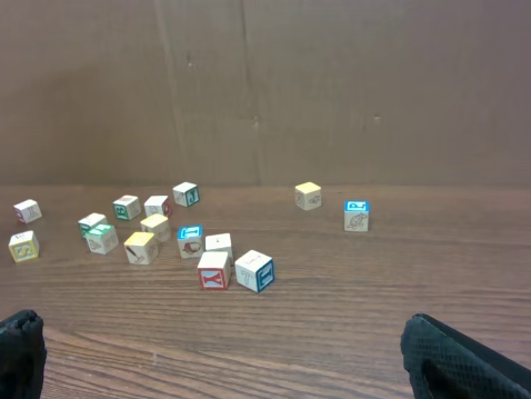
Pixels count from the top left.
**Question:** Pushing it away from the image centre, which direction does the whitish cube at (x=23, y=240) go: right or left?
**Answer:** left

**Question:** A point further along the ray from the green-faced cube at (x=186, y=193) past the whitish cube at (x=23, y=240) lies on which side of the whitish cube at (x=23, y=240), left or right?
**Answer:** left

**Question:** If someone viewed this photo upside down, would the Y-printed cube at (x=254, y=262) look lower than the green-faced cube at (x=186, y=193) to them?
**Answer:** no

**Question:** Sweeping a ruler's edge bottom-to-top across the picture, which object does it meet first, the green-faced cube at (x=186, y=193) or the Y-printed cube at (x=254, y=262)?
**Answer:** the Y-printed cube

